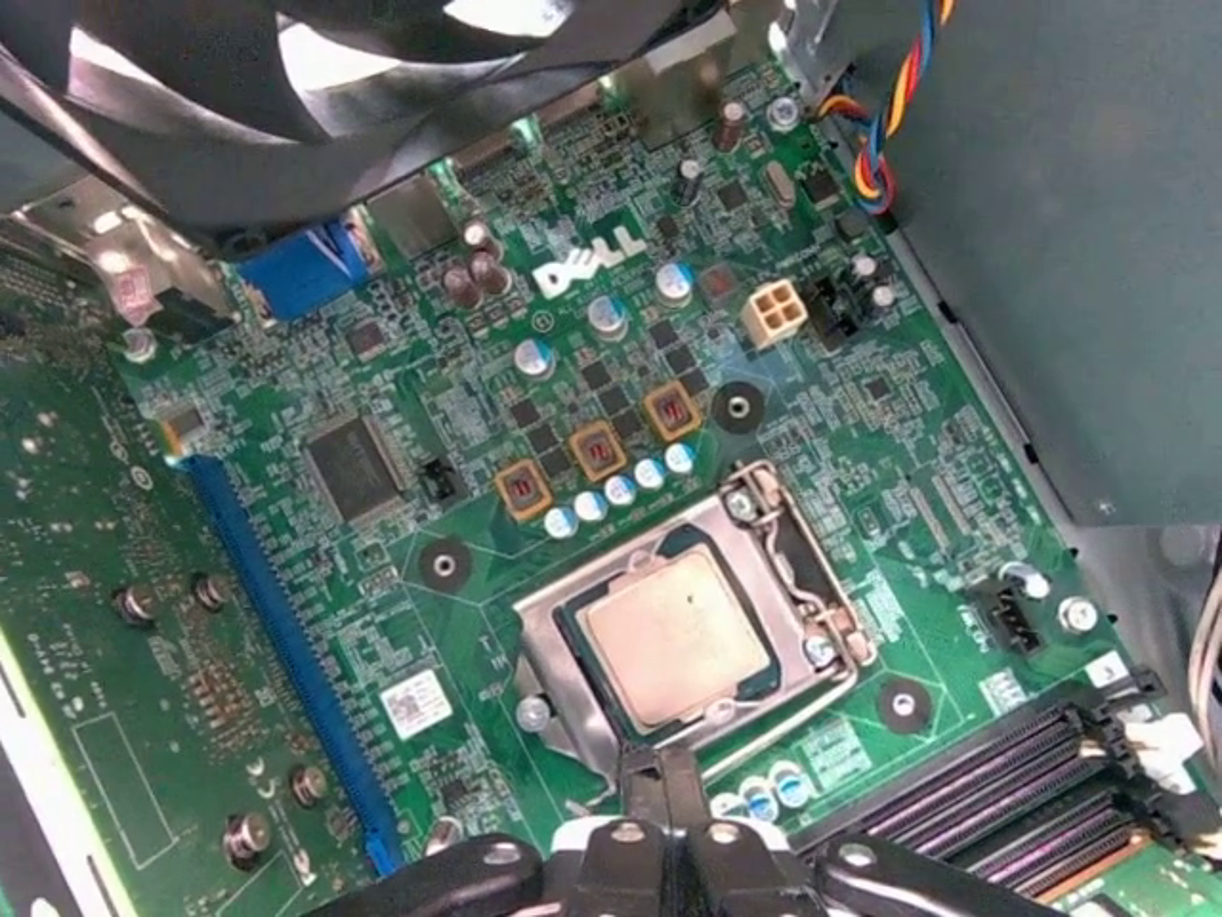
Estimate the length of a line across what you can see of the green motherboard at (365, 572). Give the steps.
Physical size ≈ 18.3 cm
Edge pixels: (26, 681), (968, 380)
Size in pixels = √((968 - 26)² + (681 - 380)²) = 989 px
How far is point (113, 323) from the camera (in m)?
0.166
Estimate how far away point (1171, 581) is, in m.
0.179
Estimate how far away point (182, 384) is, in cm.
17.4
